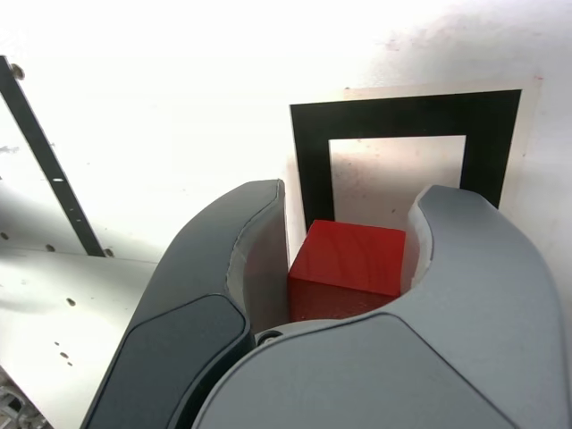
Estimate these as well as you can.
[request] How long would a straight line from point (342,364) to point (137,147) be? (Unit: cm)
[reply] approximately 19.4 centimeters
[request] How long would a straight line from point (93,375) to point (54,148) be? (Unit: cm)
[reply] approximately 30.3 centimeters
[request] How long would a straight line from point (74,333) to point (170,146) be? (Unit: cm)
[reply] approximately 28.0 centimeters
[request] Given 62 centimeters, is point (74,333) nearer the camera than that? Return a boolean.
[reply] true
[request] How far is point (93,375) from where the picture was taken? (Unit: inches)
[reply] approximately 16.1 inches
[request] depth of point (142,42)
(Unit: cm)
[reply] approximately 17.5 centimeters
